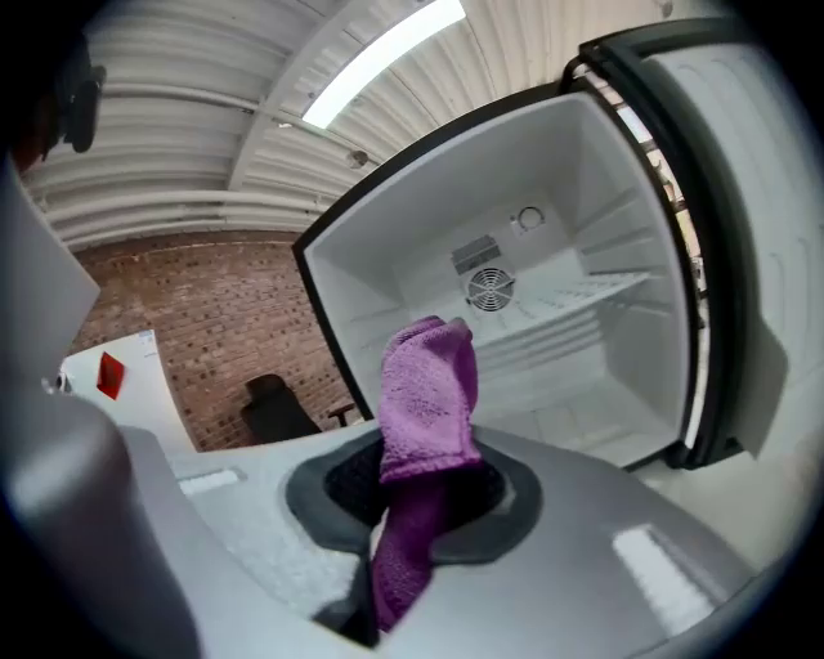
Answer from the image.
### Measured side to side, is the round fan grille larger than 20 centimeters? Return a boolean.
false

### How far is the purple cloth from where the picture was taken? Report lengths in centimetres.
7.3

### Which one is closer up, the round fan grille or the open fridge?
round fan grille

